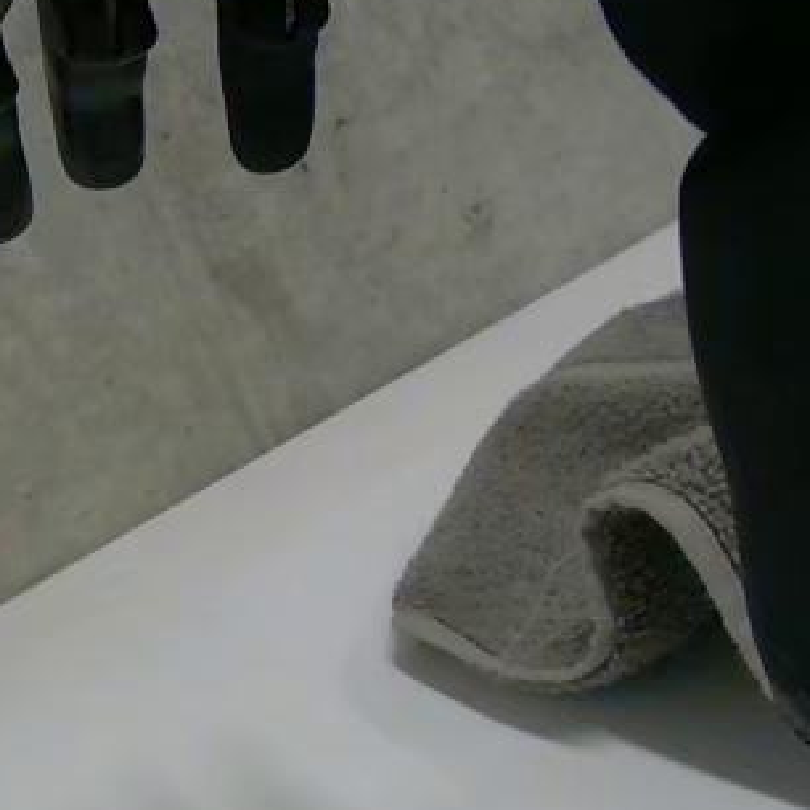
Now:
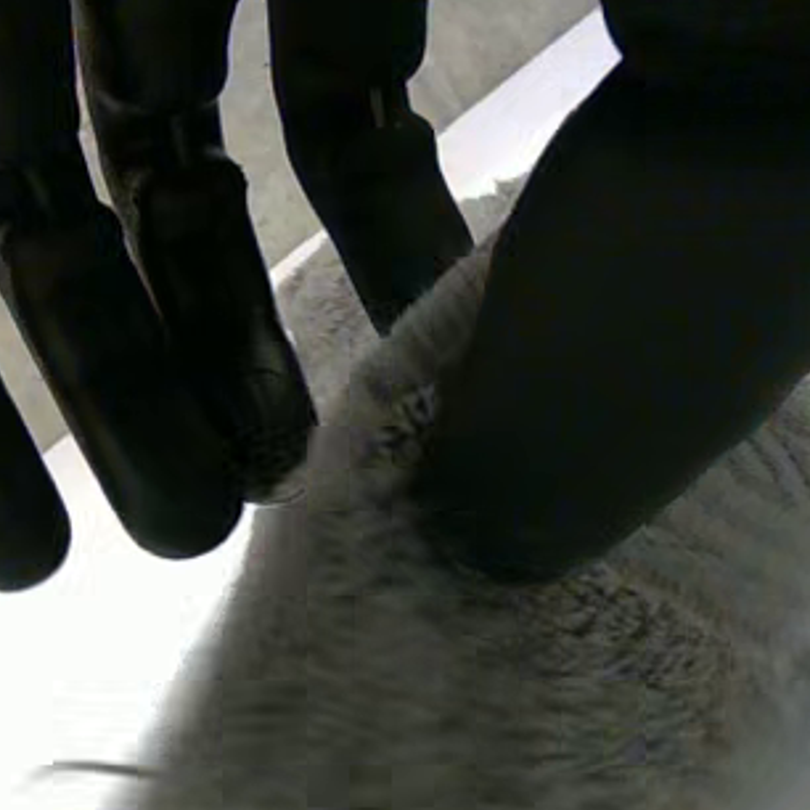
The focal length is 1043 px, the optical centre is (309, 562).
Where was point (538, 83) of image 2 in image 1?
[342, 439]
